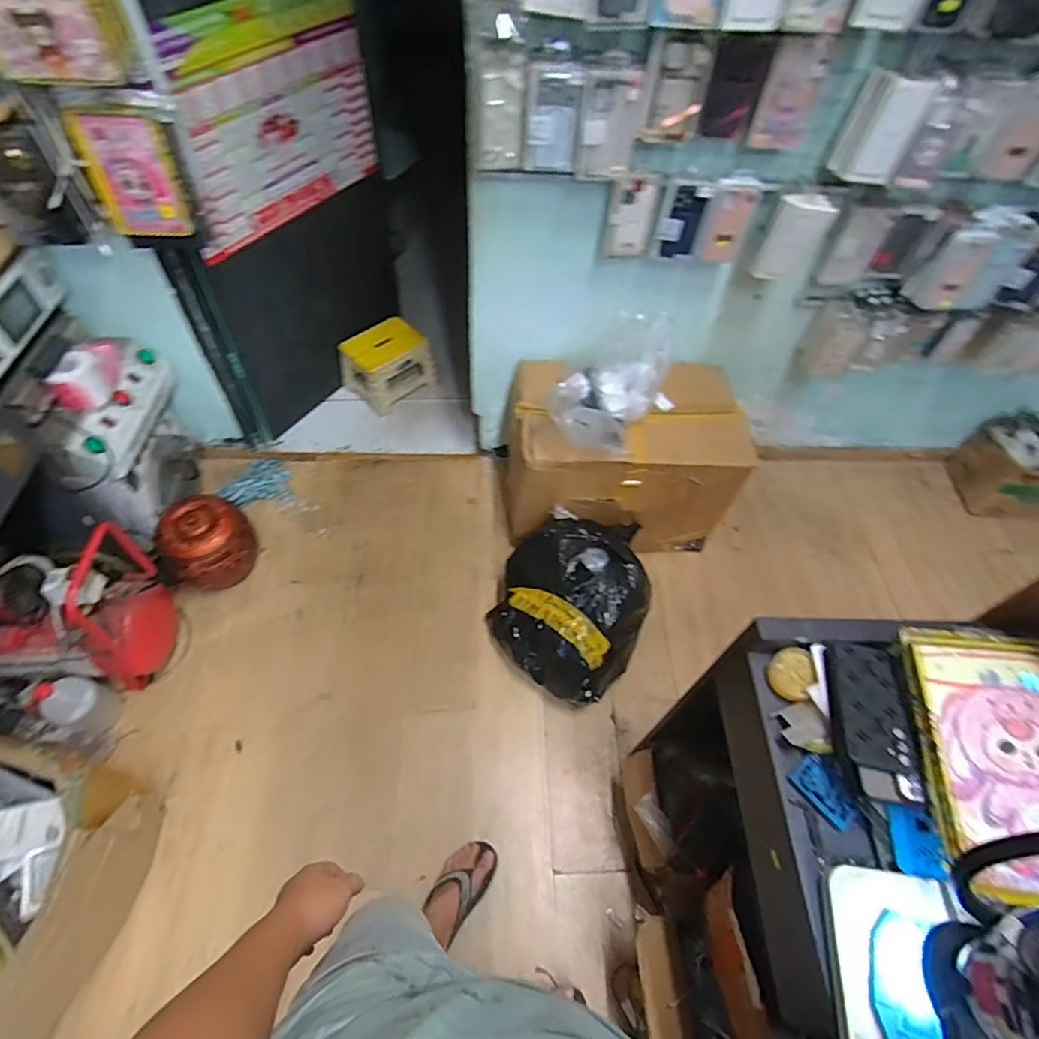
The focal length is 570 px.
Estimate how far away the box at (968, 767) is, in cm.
63.9
